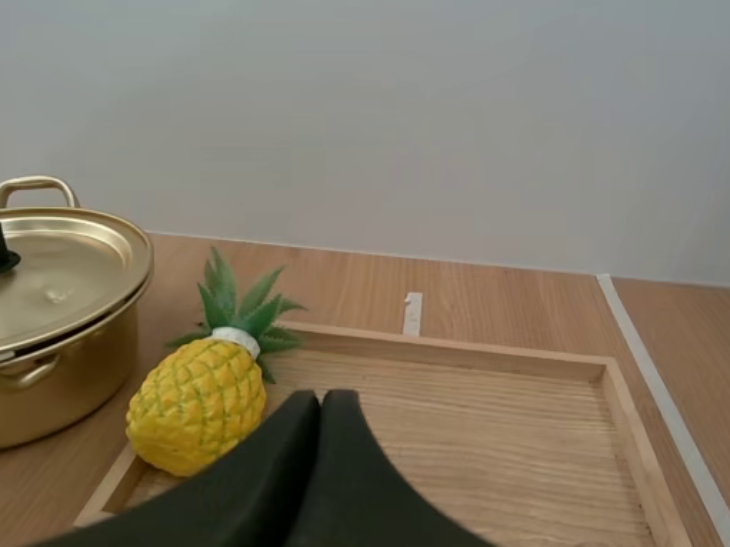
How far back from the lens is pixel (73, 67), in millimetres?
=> ~452 mm
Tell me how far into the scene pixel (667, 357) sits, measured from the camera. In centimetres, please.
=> ~38.4 cm
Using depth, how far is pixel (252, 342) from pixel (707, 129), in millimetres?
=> ~371 mm
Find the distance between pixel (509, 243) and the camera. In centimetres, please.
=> ~48.0 cm
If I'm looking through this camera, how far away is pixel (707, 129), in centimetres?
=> ~40.9 cm
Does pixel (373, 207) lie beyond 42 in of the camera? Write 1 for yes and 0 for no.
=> 0
